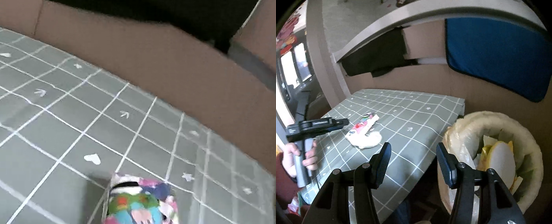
Question: How far does the camera sit from the surface at <1, 108>? No need to be exact. Write numbers in words.
Answer: twenty-one centimetres

Question: Quick one: depth of the surface at <243, 172>? No need to be exact. Write numbers in words.
Answer: thirty-three centimetres

Question: which one is more distant the surface at <190, 110> or the surface at <182, 184>
Answer: the surface at <190, 110>

Question: The surface at <198, 192> vs the surface at <233, 163>: is the first one farther from the camera? True or false?
Answer: false

Question: Find the distance between the surface at <263, 178> and the camera. No need to be exact. Write numbers in words.
Answer: thirty-five centimetres

